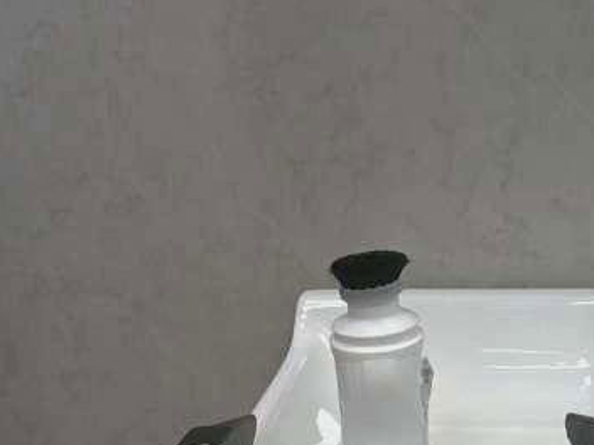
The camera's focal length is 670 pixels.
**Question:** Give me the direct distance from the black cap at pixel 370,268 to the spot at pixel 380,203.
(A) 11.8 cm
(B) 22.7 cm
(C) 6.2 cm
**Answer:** (B)

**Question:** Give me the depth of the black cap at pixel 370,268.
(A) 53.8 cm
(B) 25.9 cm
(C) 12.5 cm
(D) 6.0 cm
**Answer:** (B)

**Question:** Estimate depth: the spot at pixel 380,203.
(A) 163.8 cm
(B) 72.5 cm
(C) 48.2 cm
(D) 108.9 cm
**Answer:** (C)

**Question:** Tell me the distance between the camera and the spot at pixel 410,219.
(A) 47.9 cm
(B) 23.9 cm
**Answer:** (A)

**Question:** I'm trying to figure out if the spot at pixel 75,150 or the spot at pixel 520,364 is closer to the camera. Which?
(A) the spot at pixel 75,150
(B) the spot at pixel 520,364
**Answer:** (B)

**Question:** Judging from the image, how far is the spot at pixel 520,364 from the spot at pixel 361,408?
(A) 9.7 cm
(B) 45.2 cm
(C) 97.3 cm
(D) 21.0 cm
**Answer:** (D)

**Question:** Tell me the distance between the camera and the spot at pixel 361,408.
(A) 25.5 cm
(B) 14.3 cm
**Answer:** (A)

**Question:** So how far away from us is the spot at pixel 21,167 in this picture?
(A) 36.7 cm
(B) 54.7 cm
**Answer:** (B)

